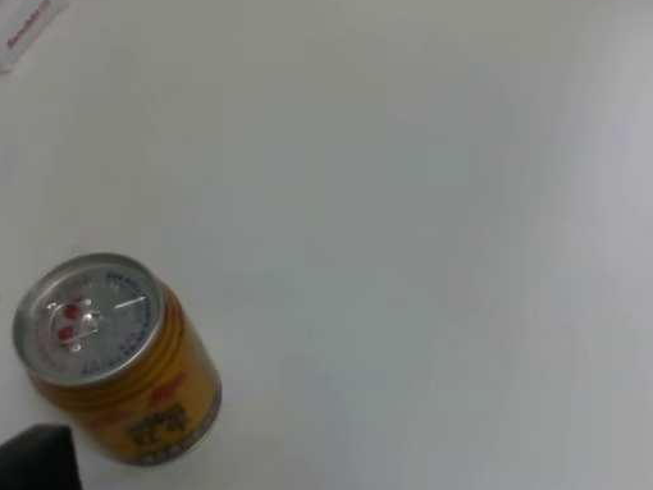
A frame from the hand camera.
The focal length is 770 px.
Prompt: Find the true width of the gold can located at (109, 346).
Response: 6.0 centimetres

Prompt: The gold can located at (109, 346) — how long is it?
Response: 10.2 centimetres

